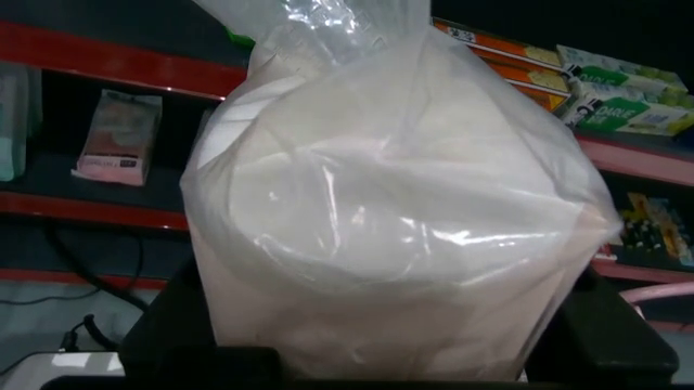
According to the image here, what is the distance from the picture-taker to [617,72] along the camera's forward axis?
1.535 ft

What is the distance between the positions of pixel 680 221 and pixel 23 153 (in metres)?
1.572

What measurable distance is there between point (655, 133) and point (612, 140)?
3.17 inches

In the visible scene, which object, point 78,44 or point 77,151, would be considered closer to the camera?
point 78,44

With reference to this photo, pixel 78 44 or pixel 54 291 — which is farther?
pixel 54 291

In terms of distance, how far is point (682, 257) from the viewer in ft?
3.017

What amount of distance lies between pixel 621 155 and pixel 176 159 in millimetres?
783

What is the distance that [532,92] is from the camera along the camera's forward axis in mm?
419

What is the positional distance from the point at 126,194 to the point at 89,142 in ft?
0.409

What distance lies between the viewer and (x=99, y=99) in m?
0.739

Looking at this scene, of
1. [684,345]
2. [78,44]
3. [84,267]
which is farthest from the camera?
[684,345]

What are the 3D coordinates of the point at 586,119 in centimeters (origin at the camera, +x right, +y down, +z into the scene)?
(31.2, -9.9, 45.2)

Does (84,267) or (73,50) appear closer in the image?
(73,50)

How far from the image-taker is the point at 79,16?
1.177ft

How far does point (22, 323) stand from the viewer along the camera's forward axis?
36.37 inches

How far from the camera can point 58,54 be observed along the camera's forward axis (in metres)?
0.358

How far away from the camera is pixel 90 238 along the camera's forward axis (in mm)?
979

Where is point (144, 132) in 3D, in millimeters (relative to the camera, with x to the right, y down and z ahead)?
(-409, -131, 729)

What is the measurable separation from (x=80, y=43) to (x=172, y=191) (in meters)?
0.406

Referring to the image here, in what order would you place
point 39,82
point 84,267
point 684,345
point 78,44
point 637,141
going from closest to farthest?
point 78,44
point 637,141
point 39,82
point 84,267
point 684,345

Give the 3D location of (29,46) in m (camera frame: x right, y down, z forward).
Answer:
(-0.311, -0.150, 0.352)

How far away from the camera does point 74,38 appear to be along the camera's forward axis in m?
0.349
